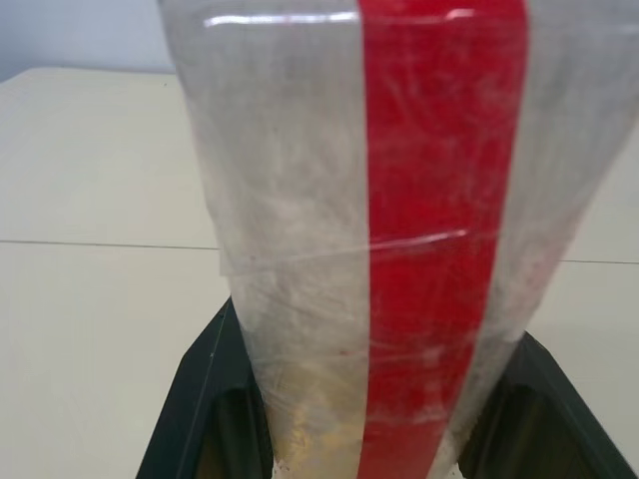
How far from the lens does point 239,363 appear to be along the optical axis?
6.3cm

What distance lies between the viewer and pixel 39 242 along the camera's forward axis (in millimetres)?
222

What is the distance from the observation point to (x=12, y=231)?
22.9 cm

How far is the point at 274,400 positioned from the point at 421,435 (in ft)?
0.078

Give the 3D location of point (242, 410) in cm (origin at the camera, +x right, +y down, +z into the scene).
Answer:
(-1.2, 2.6, 6.2)

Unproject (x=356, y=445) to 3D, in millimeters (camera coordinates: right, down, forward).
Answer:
(6, 32, 62)

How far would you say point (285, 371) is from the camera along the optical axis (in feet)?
0.199

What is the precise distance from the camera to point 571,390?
0.209 ft

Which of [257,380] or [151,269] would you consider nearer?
[257,380]

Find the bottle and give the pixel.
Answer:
(398,249)

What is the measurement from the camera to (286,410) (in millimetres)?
62

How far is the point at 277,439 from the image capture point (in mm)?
71

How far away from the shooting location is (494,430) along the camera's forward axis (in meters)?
0.064

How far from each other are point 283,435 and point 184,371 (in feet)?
0.065
